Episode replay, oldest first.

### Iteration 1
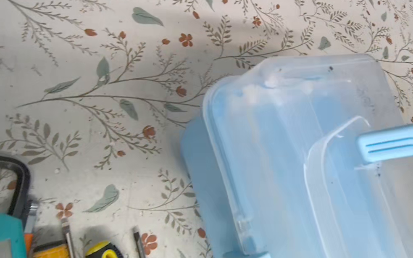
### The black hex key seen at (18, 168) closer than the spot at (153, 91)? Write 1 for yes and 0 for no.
1

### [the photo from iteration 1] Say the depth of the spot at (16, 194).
23.8 centimeters


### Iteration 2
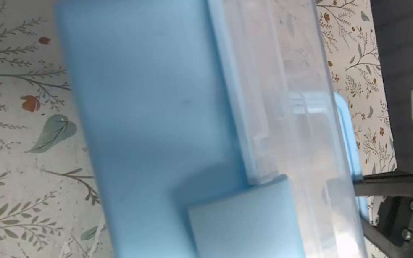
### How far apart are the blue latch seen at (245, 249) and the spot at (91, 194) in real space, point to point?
17.4 centimeters

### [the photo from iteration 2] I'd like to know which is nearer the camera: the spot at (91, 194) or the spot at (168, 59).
The spot at (168, 59)

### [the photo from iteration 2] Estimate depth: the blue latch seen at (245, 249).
11.2 centimeters

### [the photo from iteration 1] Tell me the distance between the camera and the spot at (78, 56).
28.6 centimeters

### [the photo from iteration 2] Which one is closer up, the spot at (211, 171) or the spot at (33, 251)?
The spot at (211, 171)

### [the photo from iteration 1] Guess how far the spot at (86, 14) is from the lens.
30.0 centimeters

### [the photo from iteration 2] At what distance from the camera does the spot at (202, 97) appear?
11.5 centimeters

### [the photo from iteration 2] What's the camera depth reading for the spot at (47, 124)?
24.2 centimeters

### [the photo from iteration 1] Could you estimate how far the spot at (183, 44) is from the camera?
32.5 centimeters

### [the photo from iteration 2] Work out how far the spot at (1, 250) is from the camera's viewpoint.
22.2 centimeters

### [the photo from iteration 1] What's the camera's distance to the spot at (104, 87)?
28.5 centimeters

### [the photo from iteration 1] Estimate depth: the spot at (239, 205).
17.2 centimeters

